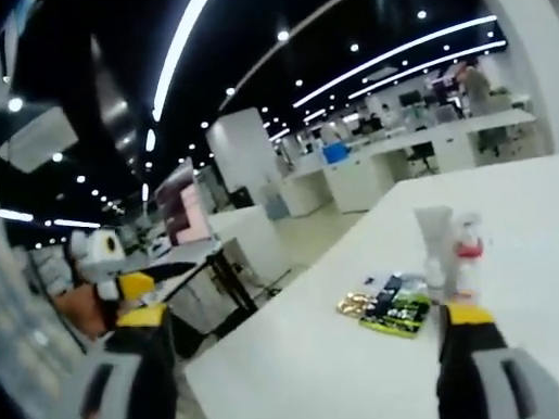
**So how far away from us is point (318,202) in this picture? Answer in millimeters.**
3945

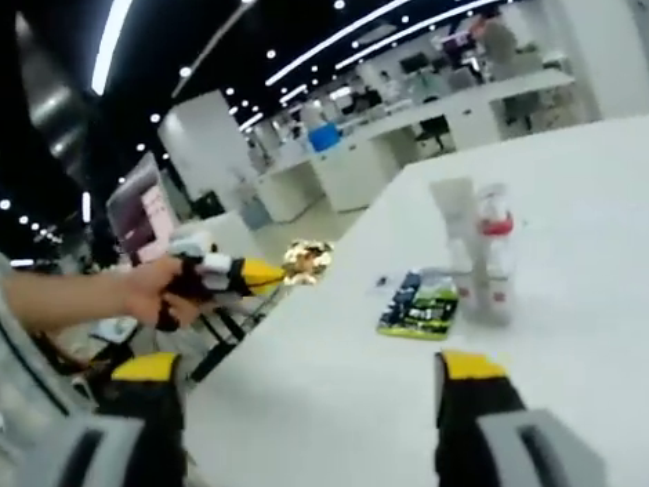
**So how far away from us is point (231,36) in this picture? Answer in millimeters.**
3106

